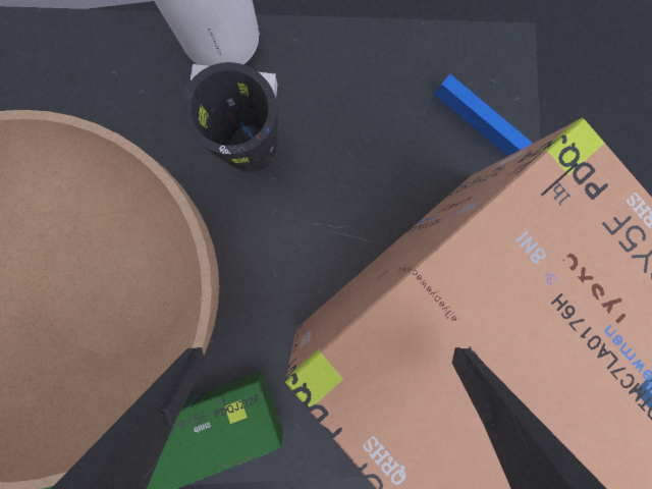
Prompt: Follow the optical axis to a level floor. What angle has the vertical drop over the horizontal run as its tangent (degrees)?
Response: 86 deg.

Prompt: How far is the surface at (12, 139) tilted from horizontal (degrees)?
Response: 80 deg.

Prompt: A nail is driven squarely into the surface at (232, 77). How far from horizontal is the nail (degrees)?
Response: 4 deg.

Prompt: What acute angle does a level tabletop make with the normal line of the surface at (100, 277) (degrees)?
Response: 90 deg.

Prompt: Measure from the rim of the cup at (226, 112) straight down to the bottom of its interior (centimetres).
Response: 5.0 centimeters.

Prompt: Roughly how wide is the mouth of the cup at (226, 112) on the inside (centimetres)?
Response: 3.9 centimeters.

